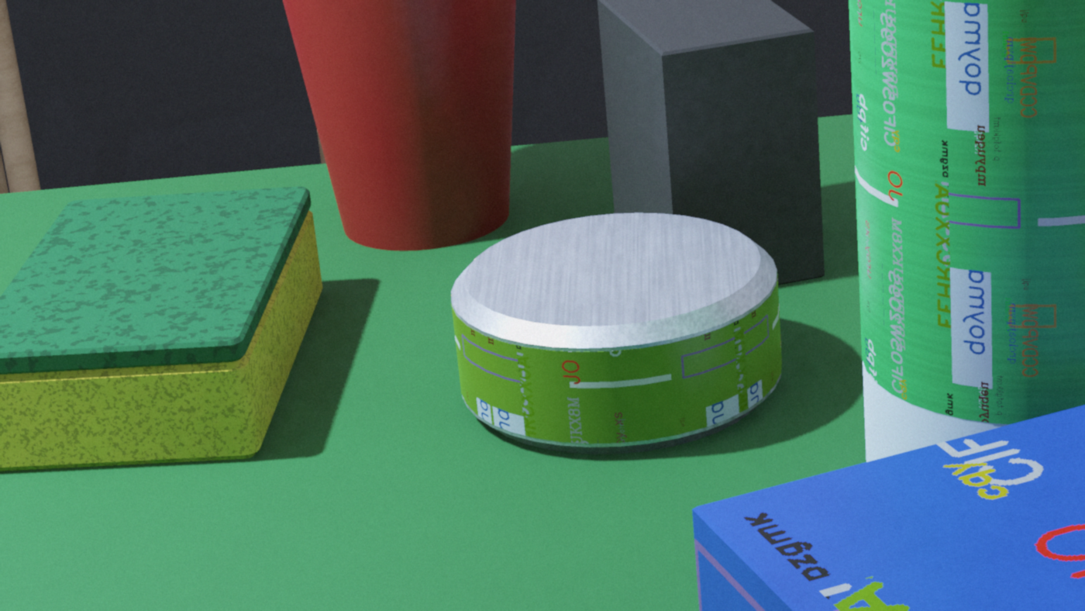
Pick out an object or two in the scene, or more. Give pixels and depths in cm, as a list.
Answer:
- sponge (156,328): 58.8 cm
- box (717,120): 64.1 cm

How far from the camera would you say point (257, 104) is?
2.980 m

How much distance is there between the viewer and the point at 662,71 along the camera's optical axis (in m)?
0.632

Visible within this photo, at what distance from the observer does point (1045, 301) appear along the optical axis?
469 millimetres

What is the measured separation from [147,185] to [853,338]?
0.284 meters

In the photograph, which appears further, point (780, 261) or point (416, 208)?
point (416, 208)

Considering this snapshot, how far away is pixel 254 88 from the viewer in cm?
304.8

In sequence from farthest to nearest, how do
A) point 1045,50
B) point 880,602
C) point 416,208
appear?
point 416,208, point 1045,50, point 880,602

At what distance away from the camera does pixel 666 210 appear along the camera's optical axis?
0.654m

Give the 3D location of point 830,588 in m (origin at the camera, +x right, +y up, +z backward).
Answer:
(0.051, -0.050, -0.407)

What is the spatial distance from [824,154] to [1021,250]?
301mm

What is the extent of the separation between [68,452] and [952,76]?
257 millimetres

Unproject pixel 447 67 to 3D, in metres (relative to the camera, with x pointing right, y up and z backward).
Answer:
(-0.028, 0.071, -0.689)

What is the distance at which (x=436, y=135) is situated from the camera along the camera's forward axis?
69.8 centimetres

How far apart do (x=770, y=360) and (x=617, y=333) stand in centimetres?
4.9

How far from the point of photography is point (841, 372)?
607 mm

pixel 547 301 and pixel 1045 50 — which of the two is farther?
pixel 547 301

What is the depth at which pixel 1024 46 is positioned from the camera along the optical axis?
44.9 centimetres
